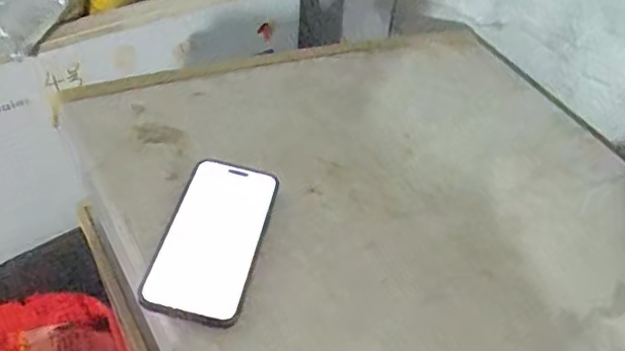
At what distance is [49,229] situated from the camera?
3.913 ft

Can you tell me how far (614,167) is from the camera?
0.722 metres

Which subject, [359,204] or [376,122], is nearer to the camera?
[359,204]

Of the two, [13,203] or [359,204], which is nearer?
[359,204]

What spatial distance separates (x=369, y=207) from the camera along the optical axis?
23.36 inches

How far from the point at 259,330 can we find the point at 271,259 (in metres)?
0.068

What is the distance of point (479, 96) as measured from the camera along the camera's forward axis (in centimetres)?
77.2

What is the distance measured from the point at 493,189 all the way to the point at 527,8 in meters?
0.402

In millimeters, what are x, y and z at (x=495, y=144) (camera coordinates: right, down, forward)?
(209, -35, 702)

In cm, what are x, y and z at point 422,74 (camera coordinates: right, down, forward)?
(14.1, -13.0, 78.8)

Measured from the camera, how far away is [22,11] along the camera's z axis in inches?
38.24

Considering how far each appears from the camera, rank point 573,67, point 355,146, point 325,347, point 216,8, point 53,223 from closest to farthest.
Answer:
point 325,347
point 355,146
point 573,67
point 216,8
point 53,223

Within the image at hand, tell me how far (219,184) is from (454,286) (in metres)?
0.225

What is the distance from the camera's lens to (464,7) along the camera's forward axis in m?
1.012

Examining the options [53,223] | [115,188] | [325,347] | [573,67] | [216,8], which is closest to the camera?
[325,347]

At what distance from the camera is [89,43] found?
95.4 cm

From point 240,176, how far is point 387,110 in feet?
0.752

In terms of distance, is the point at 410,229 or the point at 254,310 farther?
the point at 410,229

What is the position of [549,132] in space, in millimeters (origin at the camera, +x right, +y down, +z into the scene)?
(290, -53, 751)

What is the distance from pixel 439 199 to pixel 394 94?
175mm

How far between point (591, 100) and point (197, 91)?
0.559 meters

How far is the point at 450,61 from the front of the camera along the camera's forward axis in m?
0.830

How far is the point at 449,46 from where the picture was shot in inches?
34.05
